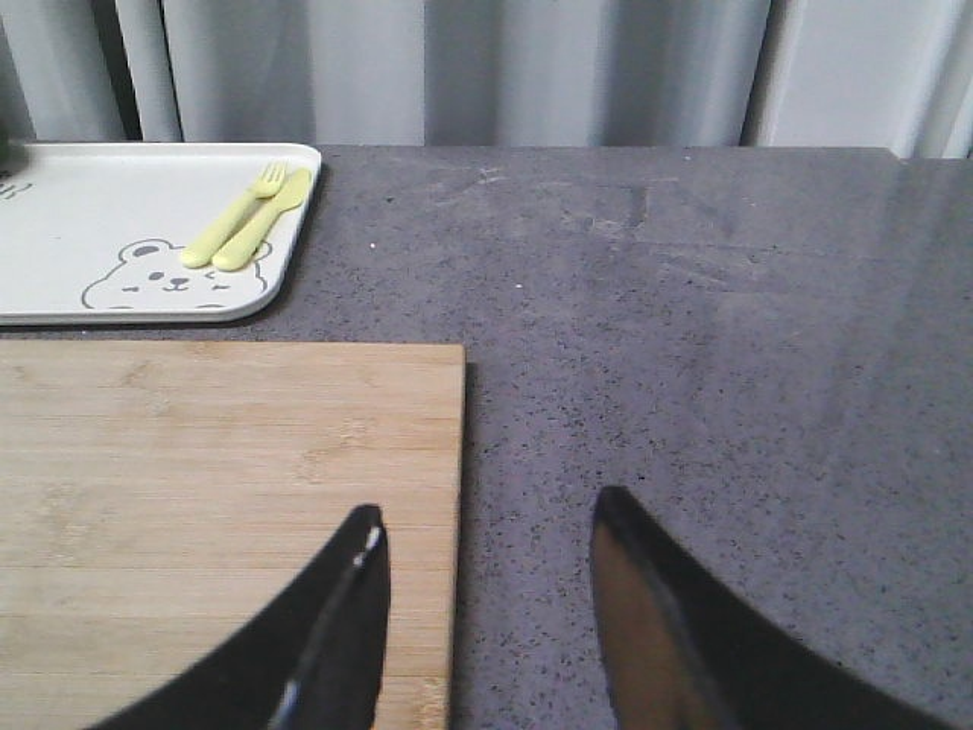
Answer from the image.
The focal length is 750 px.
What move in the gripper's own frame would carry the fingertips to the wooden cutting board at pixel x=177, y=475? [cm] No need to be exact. You'd move 14 centimeters to the left, 10 centimeters down and 20 centimeters forward.
